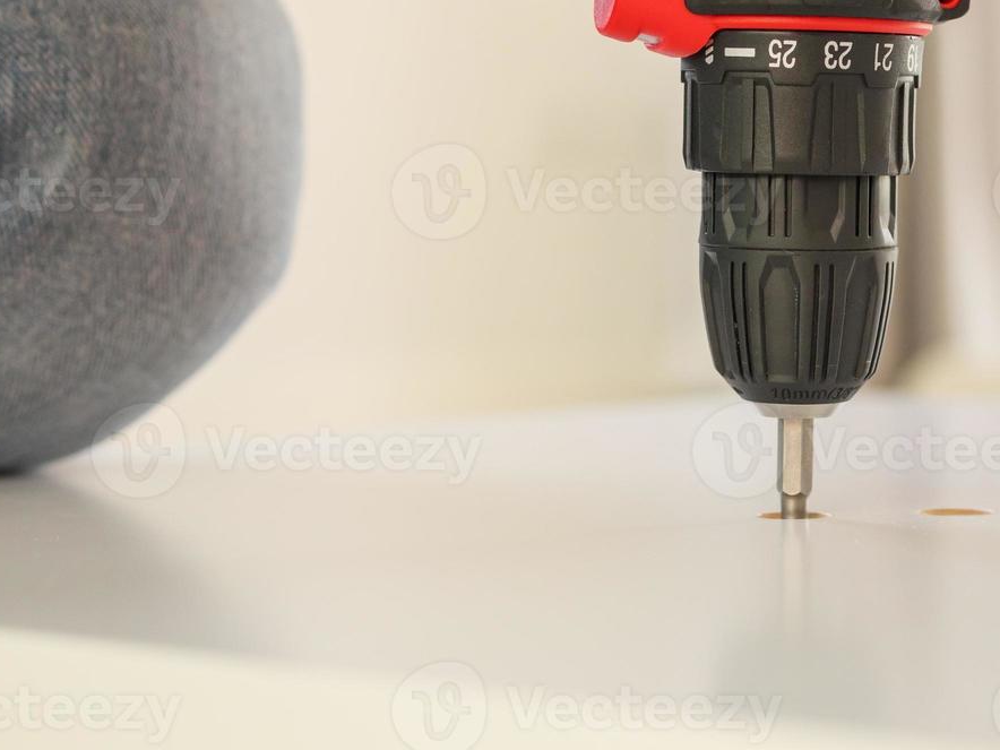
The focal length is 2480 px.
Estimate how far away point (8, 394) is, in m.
0.591
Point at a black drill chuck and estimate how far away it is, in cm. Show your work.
Location: (799, 204)
Edges: (792, 403), (804, 34)
Apparent size = √((804 − 792)² + (403 − 34)²) = 369 px
Real size ≈ 7.8 cm
Distance = focal length × real size / apparent size = 2480 × 7.8 / 369 = 52.4 cm
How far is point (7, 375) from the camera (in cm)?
58.5
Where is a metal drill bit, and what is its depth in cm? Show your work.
Location: (795, 465)
Edges: (795, 417), (795, 519)
Apparent size = 519 − 417 = 102 px
Real size ≈ 2.3 cm
Distance = focal length × real size / apparent size = 2480 × 2.3 / 102 = 55.9 cm
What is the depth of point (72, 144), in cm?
57.5
